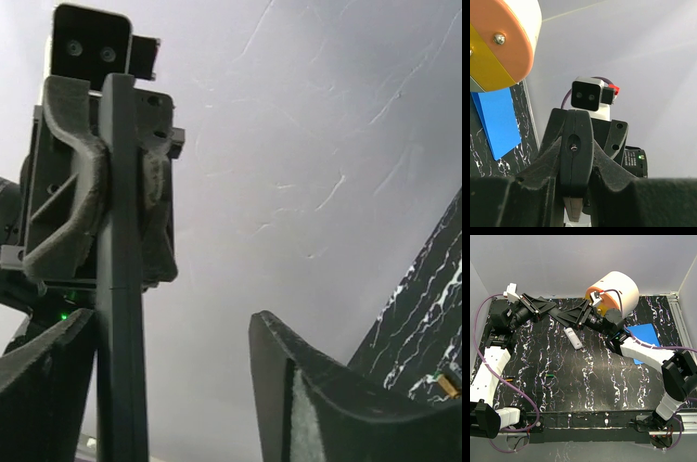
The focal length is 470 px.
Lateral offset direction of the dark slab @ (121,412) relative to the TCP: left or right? Left.
